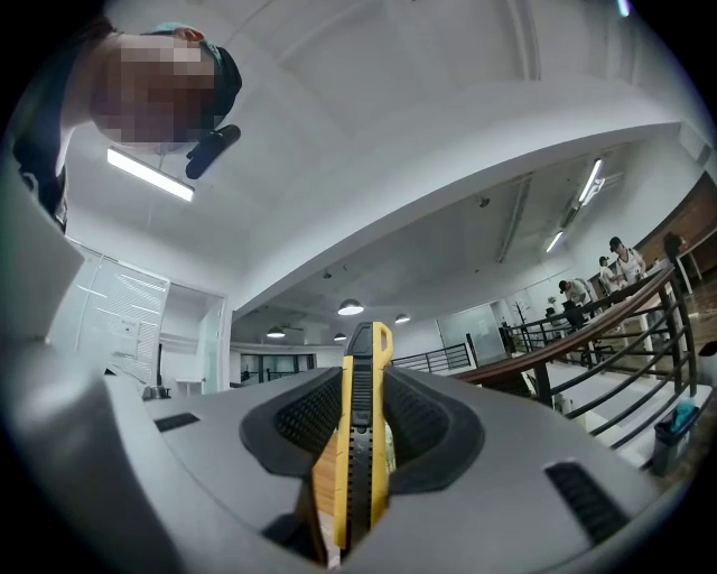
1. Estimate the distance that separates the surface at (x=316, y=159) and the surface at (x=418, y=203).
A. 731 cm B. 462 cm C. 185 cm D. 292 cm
C.
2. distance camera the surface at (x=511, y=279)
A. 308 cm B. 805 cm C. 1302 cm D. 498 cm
D.
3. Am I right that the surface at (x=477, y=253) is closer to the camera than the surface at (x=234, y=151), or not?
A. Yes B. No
B.
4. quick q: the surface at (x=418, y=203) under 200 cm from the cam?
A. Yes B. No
A.
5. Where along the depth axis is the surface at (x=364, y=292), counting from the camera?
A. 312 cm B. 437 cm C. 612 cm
C.
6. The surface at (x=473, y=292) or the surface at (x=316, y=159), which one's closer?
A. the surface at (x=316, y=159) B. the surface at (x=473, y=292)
A.
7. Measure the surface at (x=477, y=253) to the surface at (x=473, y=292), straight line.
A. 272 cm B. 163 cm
B.
